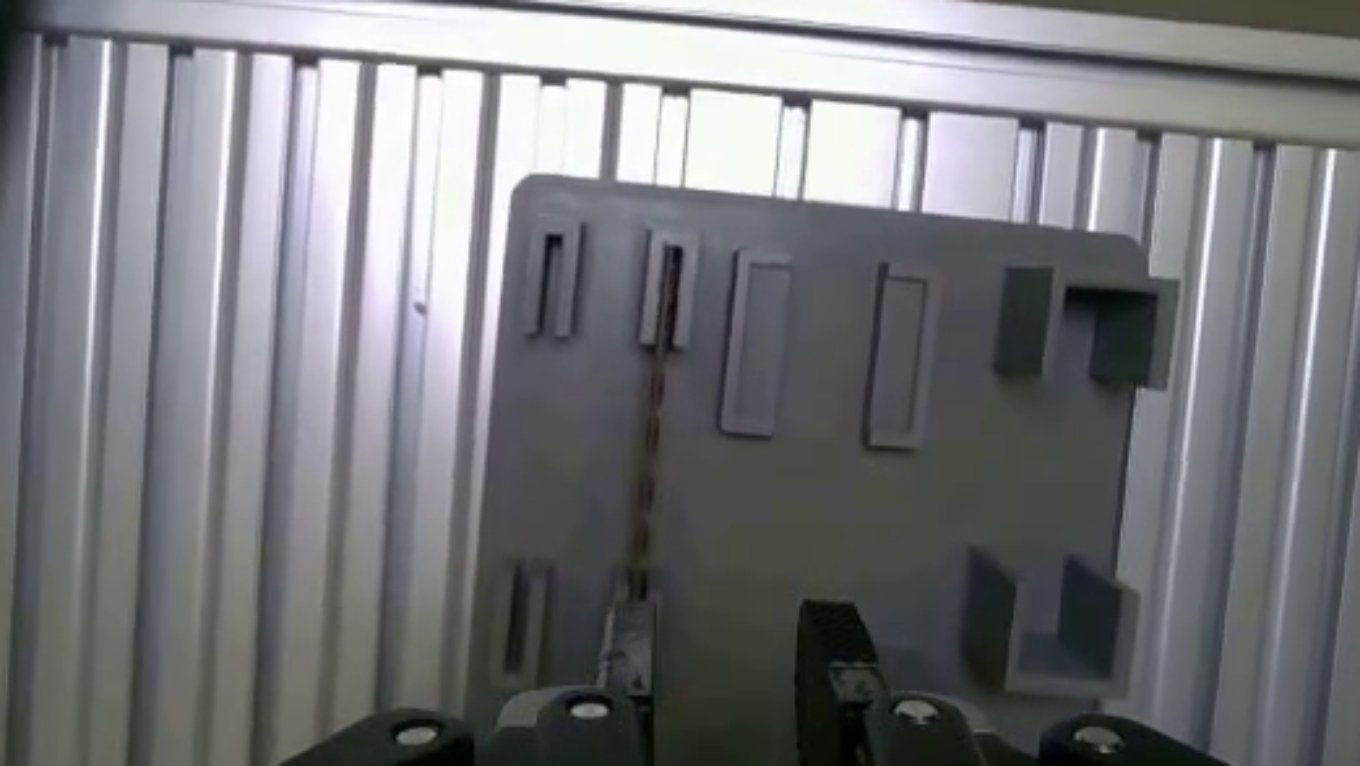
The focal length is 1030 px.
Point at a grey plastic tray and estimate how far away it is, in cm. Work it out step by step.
Location: (897, 405)
Edge pixels: (487, 497), (1114, 563)
Size in the image = √((1114 − 487)² + (563 − 497)²) = 630 px
True size ≈ 20.7 cm
Depth = focal length × true size ÷ size in the image = 1030 × 20.7 ÷ 630 = 33.8 cm
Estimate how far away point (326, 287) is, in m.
0.33
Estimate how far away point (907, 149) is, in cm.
33.7
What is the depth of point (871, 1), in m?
0.33
